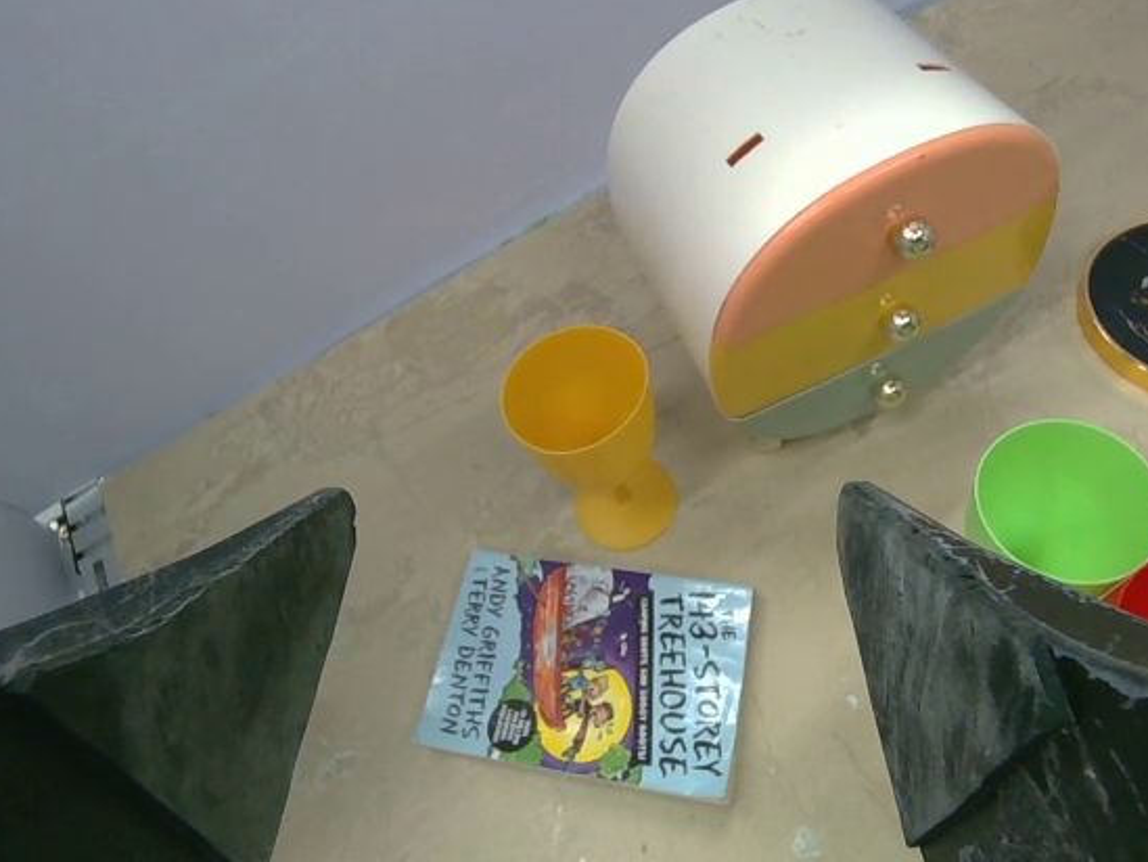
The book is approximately 128 mm in width.
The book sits 515 mm from the camera.
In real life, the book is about 197 mm long.
